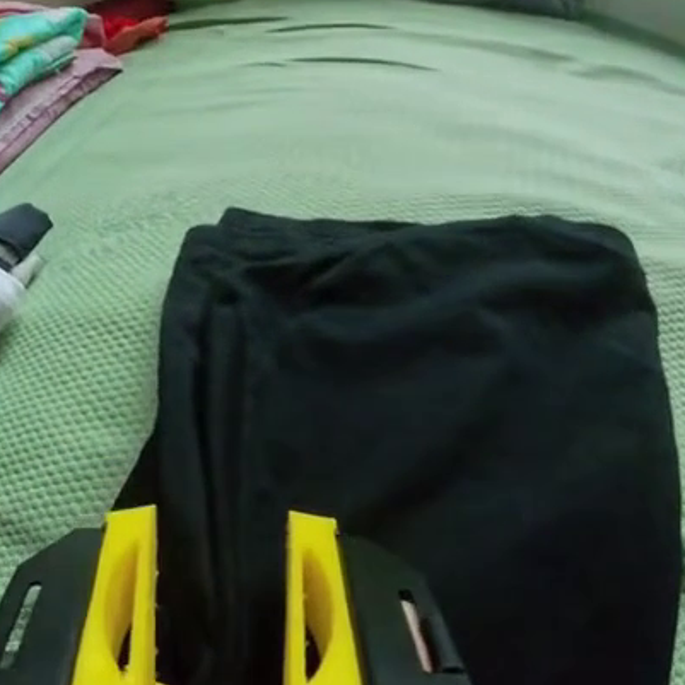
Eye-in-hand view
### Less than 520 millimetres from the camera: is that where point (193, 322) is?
yes

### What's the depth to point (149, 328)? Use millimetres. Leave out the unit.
282

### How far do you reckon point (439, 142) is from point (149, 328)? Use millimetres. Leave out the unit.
300

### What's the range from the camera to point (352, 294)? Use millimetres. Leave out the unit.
272

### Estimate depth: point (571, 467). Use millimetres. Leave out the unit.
194

